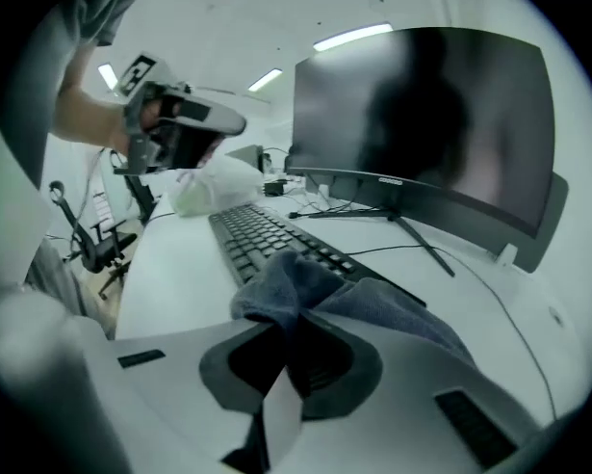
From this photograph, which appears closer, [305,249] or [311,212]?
[305,249]

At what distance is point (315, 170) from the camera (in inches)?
15.01

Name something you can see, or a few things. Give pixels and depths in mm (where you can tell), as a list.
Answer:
- cable (384,247)
- cloth (374,305)
- counter (173,267): 195 mm
- keyboard (263,240): 234 mm
- monitor (423,124)

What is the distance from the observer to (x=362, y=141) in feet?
0.876

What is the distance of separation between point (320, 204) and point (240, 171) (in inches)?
11.18

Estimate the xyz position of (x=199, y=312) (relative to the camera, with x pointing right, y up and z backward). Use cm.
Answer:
(-10.7, -8.4, -13.4)

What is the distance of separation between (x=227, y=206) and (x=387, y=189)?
1.585 ft

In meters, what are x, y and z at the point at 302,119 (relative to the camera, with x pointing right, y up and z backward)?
(0.019, 0.341, -0.355)

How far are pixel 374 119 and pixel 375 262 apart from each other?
11.30 inches

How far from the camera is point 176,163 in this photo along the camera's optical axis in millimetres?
162

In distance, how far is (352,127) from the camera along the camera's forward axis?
0.270 metres

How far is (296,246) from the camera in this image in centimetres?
21.7

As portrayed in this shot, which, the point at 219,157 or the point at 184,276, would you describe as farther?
the point at 219,157

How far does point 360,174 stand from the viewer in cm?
29.5

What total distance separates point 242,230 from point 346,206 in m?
0.333

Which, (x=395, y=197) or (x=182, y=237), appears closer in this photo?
(x=182, y=237)

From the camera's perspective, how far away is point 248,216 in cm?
32.9

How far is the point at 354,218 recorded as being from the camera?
0.358m
